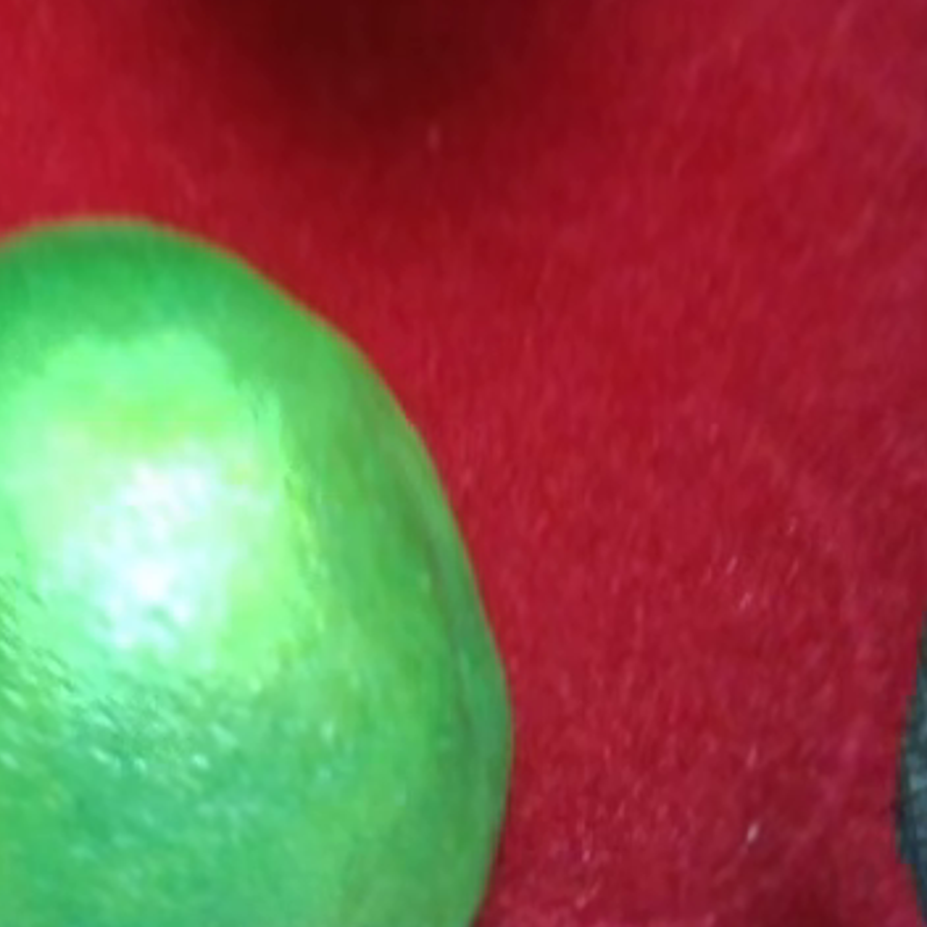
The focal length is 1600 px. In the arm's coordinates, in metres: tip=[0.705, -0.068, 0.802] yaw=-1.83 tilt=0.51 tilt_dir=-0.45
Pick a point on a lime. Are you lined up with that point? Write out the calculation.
Lime: at (151, 607)
Going straight down, the gripper lands at: (271, 711)
Error right in the image: about -0.009 m
Error up in the image: about 0.008 m
Image right, in the arm's axes = (cos(yaw), sin(yaw)) = (cos(-1.83), sin(-1.83)) = (-0.256, -0.967)
Image up, in the arm's axes = (-sin(yaw), cos(yaw)) = (0.967, -0.256)
Move = error right * image right + error up * image up = -0.009 * (-0.256, -0.967) + 0.008 * (0.967, -0.256) = (0.010, 0.007) m
Target = tip + move = (0.705, -0.068) + (0.010, 0.007) = (0.715, -0.061) m
Length of the move = sqrt(0.010^2 + 0.007^2) = 0.012 m
Lined up (within 0.02 m)? 0.012 < 0.02, so yes
